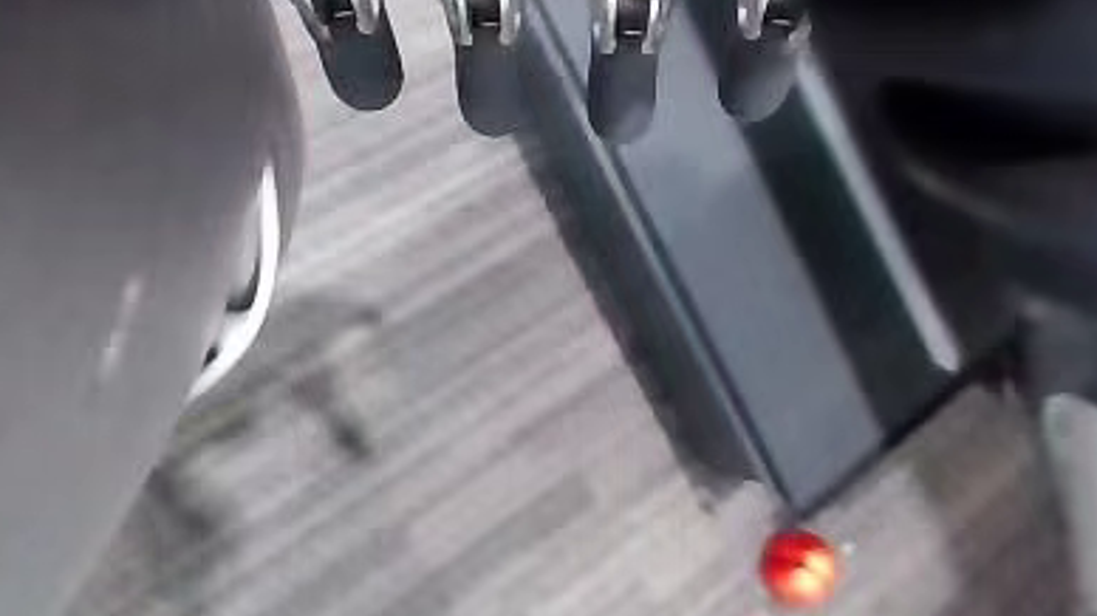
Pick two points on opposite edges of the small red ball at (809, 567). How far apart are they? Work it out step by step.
Actual size ≈ 6.1 cm
Edge pixels: (761, 567), (838, 567)
Apparent size = 838 - 761 = 77 px
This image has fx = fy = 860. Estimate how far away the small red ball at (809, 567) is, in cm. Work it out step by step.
Depth = focal length × actual size / apparent size = 860 × 6.1 / 77 = 68.1 cm
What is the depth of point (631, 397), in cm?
68.7
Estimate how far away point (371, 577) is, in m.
0.603
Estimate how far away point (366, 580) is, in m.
0.601
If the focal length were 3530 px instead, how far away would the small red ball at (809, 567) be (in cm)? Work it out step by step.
Depth = focal length × actual size / apparent size = 3530 × 6.1 / 77 = 279.6 cm
